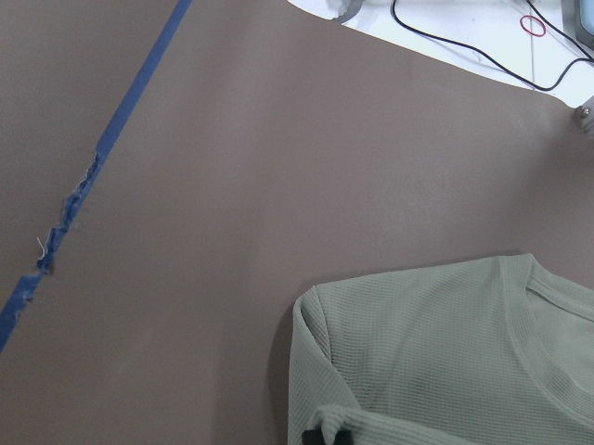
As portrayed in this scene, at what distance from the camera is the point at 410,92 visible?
1.211ft

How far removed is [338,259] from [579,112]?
0.287 metres

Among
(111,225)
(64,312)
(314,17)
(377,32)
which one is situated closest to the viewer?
(64,312)

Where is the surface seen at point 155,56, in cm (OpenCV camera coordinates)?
(-10.8, -12.8, 32.7)

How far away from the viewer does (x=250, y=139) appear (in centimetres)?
31.4

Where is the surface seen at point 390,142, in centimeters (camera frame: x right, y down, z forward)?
(7.3, -6.5, 34.1)

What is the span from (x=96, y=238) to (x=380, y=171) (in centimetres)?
20.2

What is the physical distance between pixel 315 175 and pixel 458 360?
156mm

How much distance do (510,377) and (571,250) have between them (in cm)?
12.2

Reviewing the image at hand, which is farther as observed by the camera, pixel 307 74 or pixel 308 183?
pixel 307 74

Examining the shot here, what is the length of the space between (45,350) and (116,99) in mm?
173

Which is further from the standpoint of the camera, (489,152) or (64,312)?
(489,152)

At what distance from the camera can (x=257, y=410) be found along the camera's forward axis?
240mm

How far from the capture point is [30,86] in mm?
293

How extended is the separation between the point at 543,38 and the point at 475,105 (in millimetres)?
358

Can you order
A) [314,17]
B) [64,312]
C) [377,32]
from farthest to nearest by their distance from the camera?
[377,32], [314,17], [64,312]

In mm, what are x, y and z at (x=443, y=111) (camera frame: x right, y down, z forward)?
(124, -97, 368)

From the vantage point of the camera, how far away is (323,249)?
290mm

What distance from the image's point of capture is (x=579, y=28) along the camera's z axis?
2.092 ft

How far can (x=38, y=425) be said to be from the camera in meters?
0.215

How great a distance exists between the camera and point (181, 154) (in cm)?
29.7

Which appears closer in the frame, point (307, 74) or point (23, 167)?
point (23, 167)

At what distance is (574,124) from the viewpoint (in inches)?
15.59
